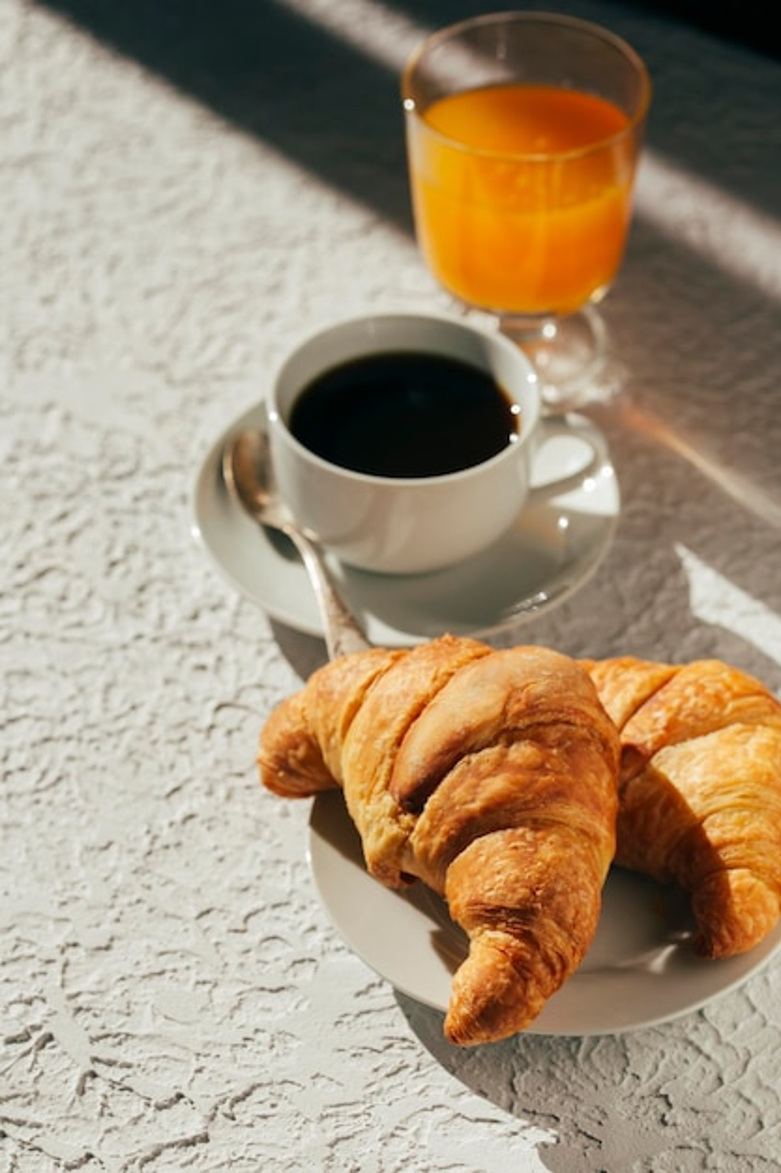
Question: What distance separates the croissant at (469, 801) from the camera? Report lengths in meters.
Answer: 0.639

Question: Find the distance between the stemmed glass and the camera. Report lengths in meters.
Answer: 0.819

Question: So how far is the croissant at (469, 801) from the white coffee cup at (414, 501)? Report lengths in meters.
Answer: 0.131

